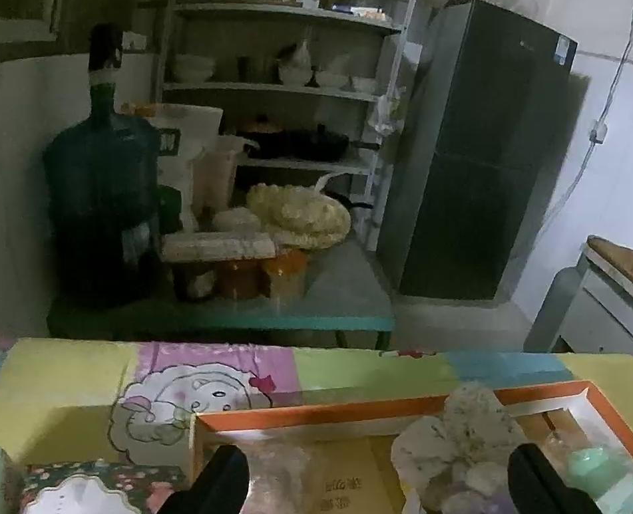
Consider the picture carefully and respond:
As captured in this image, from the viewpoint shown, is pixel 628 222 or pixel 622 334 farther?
pixel 628 222

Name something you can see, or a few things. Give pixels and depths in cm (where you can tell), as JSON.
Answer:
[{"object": "patterned cloth", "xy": [66, 368], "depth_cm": 26.4}, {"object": "water jug", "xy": [102, 195]}, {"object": "flowered box", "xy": [78, 507], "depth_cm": 11.9}, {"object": "orange-rimmed box", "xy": [385, 405], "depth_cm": 22.6}, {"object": "clear plastic bag", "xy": [279, 507]}]

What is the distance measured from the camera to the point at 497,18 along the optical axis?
1349 mm

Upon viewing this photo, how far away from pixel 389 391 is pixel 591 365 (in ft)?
0.763

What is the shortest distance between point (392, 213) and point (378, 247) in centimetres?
24.5

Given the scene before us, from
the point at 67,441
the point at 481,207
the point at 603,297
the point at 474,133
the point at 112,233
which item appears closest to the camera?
the point at 67,441

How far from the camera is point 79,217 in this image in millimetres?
756

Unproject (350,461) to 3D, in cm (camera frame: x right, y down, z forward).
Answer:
(1.8, 11.8, 21.6)

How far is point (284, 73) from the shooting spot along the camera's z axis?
1.618 meters

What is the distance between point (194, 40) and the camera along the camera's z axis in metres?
1.686

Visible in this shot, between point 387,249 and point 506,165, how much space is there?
0.731 metres

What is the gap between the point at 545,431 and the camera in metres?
0.246

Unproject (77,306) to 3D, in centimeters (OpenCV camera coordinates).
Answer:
(-54.6, 8.1, 81.1)

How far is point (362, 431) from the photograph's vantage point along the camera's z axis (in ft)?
0.756

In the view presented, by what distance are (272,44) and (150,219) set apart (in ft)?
4.298

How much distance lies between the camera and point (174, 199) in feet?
3.589

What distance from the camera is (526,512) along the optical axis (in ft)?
0.253

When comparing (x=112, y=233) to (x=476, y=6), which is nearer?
(x=112, y=233)
